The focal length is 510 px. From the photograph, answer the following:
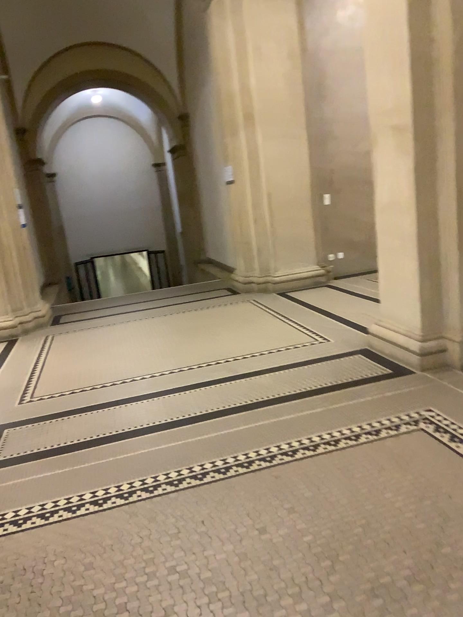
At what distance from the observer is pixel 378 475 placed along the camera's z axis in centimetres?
244

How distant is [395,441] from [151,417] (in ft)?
5.20

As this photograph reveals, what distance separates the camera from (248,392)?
12.0ft

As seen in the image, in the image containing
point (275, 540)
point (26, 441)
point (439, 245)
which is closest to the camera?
point (275, 540)

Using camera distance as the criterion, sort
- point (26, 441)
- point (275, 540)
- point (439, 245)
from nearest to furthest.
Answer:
point (275, 540)
point (26, 441)
point (439, 245)

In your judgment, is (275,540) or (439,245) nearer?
(275,540)

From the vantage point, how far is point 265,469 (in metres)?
2.60

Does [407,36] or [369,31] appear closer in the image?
[407,36]

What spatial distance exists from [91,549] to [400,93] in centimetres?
326

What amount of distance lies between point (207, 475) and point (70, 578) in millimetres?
831

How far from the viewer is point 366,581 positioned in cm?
180

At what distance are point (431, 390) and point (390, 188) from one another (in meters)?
1.47

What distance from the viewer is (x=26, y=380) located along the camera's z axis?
4.40m

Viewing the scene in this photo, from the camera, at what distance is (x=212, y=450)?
288 centimetres

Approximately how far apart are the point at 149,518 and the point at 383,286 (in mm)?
2601

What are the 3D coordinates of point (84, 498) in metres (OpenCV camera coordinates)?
(-0.72, 0.98, 2.53)

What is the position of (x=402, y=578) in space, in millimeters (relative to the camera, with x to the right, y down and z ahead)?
(605, 971, 1791)

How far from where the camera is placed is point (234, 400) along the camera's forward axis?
3574mm

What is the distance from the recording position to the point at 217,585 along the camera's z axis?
186cm

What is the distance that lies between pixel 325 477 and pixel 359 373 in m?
1.38

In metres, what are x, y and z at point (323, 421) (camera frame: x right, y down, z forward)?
(0.56, 0.72, 3.06)

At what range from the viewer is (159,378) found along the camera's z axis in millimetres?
4188
